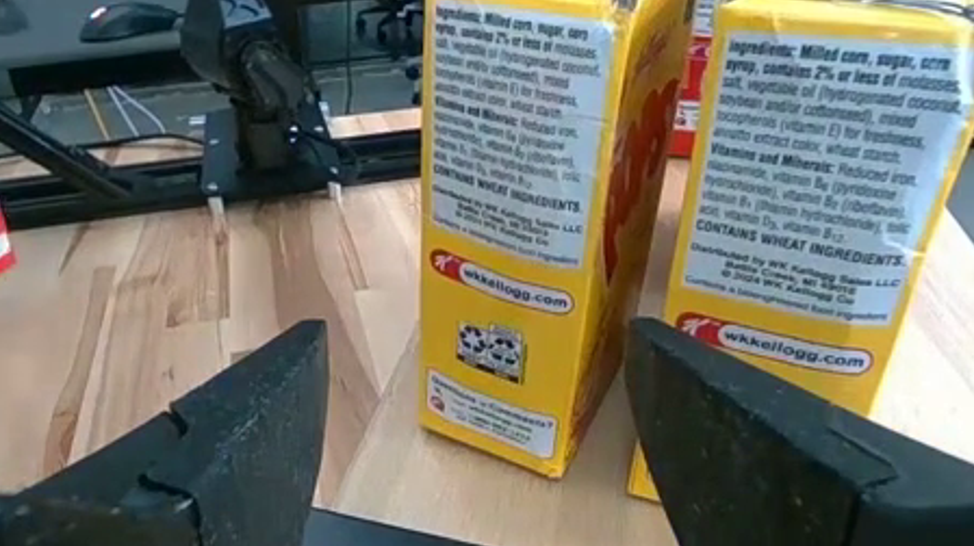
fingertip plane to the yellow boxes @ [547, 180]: 3.9 centimeters
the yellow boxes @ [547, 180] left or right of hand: right
